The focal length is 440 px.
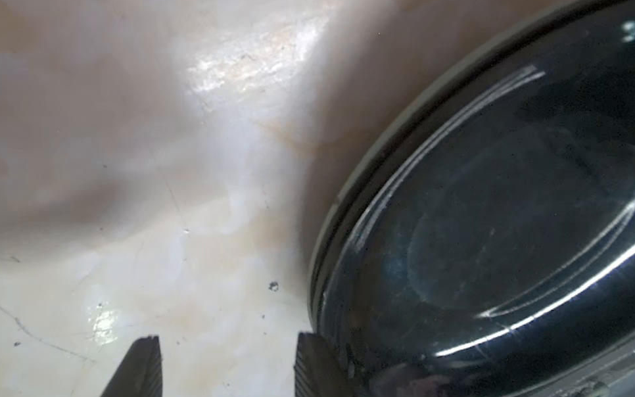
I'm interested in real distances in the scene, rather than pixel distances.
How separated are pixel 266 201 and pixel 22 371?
0.083 m

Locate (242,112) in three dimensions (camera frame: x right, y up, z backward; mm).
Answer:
(-18, 20, -105)

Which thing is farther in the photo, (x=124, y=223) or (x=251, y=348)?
(x=251, y=348)

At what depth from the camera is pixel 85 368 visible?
130 mm

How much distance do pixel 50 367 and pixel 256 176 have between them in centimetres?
8.0

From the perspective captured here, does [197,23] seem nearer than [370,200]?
Yes

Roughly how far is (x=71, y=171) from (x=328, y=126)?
0.066 meters

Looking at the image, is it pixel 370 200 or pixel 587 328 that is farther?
pixel 587 328

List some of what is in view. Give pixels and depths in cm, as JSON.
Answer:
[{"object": "plate", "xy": [543, 216], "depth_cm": 17.2}]

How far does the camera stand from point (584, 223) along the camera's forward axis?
18.5 cm

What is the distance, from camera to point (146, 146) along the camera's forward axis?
0.097m

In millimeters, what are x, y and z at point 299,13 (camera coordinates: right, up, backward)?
(-4, 39, -97)

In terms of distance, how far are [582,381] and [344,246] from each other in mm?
272

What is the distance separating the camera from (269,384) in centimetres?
18.4

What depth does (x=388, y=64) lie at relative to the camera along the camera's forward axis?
0.388ft

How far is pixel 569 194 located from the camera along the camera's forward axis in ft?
0.556

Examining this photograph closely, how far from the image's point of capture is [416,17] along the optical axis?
114 mm

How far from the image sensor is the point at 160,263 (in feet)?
0.395
